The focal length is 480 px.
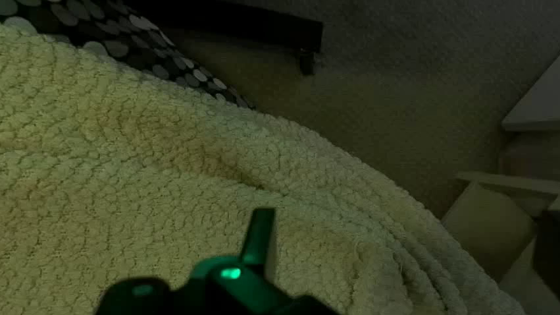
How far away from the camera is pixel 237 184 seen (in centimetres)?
55.7

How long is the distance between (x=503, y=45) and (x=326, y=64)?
1.695ft

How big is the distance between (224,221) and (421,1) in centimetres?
102.5

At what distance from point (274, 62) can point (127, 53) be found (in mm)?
717

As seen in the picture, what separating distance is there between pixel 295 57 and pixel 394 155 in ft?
1.254

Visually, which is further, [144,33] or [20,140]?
[144,33]

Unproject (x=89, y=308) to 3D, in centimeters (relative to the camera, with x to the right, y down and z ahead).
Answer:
(-18.7, 14.8, 48.3)

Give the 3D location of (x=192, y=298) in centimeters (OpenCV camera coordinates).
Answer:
(-2.1, 3.3, 11.5)

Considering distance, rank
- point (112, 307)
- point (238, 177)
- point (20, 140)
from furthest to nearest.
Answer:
point (238, 177) → point (20, 140) → point (112, 307)

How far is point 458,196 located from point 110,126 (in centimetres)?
110.6

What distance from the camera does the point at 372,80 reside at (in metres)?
1.308

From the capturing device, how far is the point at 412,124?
1.332m

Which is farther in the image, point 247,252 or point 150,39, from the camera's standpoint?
point 150,39

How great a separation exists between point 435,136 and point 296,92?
0.416 metres

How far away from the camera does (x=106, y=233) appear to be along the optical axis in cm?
49.8

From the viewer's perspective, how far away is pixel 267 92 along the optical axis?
50.32 inches

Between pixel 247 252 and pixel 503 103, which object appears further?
pixel 503 103

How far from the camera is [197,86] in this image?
0.646 metres

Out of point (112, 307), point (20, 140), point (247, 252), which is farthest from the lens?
point (20, 140)

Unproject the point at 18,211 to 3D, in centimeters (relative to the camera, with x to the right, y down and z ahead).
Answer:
(-24.3, 5.1, 46.8)

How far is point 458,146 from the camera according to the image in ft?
4.445

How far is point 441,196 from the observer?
1359mm

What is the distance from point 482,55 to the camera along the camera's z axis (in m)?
1.340
